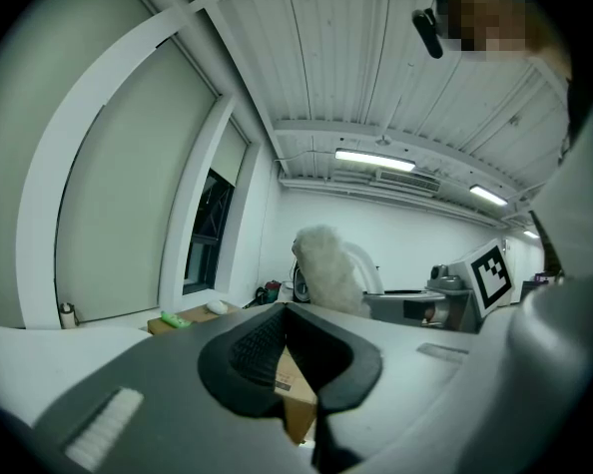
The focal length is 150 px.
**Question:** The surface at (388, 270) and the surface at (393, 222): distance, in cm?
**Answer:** Just about 109.8 cm.

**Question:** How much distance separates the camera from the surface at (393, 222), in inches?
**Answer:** The depth is 121.7 in.

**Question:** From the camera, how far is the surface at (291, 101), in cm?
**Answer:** 150.3 cm.

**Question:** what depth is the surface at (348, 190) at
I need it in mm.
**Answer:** Estimated at 2914 mm.

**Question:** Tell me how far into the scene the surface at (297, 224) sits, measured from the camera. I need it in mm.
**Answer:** Roughly 3288 mm.

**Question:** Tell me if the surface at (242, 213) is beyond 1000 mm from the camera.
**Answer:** Yep

